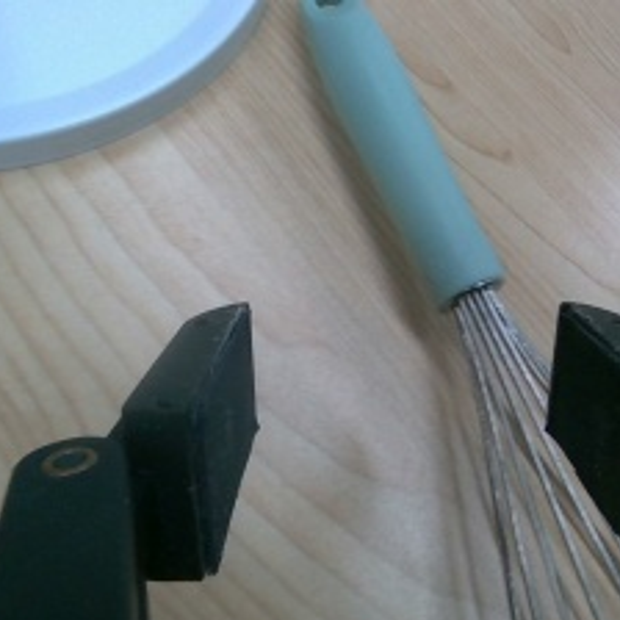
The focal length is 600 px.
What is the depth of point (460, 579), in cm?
16.4
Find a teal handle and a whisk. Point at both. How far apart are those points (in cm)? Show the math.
Teal handle: at (361, 67), depth ~ 18.3 cm
Whisk: at (593, 613), depth ~ 17.1 cm
Offset in the image plane ~ 17.4 cm
Depth offset = 18.3 - 17.1 = 1.2 cm
Distance = sqrt(offset in the image plane**2 + depth offset**2) = sqrt(17.4**2 + 1.2**2) = 17.4 cm
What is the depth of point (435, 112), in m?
0.210
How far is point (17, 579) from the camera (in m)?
0.052
